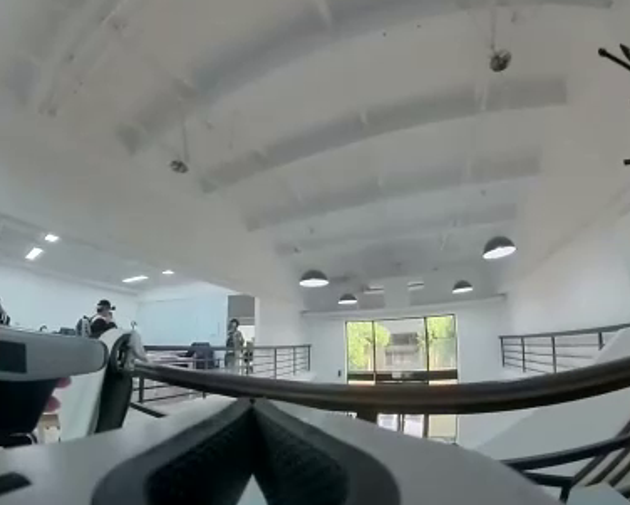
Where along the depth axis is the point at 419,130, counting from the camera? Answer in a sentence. The camera sees the point at 419,130 at a depth of 127.5 inches.
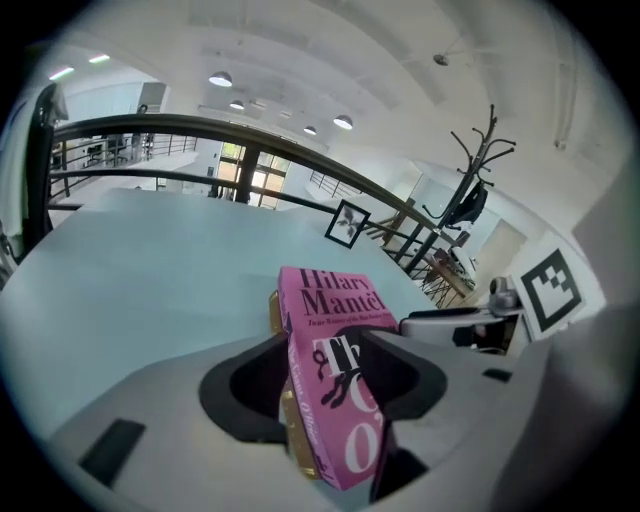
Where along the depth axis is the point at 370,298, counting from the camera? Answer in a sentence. The camera sees the point at 370,298 at a depth of 9.2 inches.
